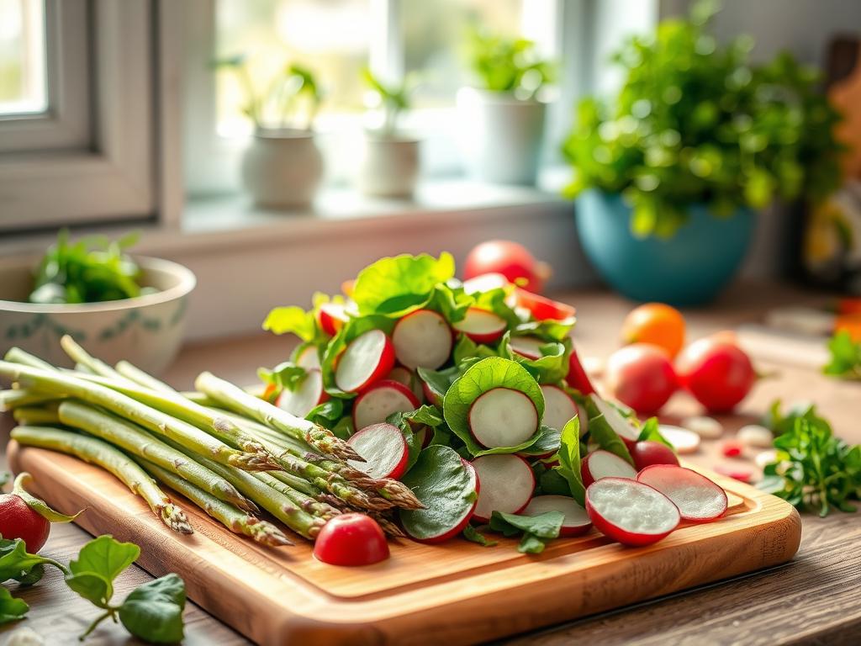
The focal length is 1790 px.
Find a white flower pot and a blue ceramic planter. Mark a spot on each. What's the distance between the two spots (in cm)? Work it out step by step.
White flower pot: pixel (500, 136), depth ≈ 162.5 cm
Blue ceramic planter: pixel (662, 257), depth ≈ 153.7 cm
Offset in the image plane ≈ 17.6 cm
Depth offset = 162.5 − 153.7 = 8.8 cm
Straight-line distance = √(offset in the image plane² + depth offset²) = √(17.6² + 8.8²) = 19.7 cm
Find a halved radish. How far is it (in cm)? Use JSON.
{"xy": [687, 491], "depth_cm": 98.6}
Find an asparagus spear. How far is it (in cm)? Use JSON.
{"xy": [150, 450], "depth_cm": 99.5}
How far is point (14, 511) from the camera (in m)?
0.945
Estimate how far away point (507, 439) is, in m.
0.966
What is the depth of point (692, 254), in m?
1.536
